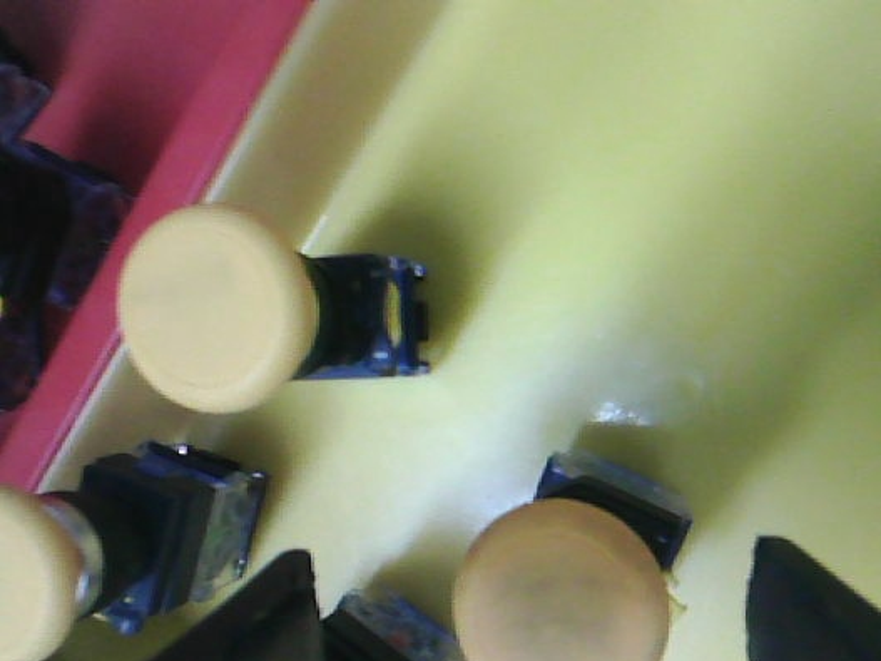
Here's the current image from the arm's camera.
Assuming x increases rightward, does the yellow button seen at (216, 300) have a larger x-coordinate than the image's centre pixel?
no
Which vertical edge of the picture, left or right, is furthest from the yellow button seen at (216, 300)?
right
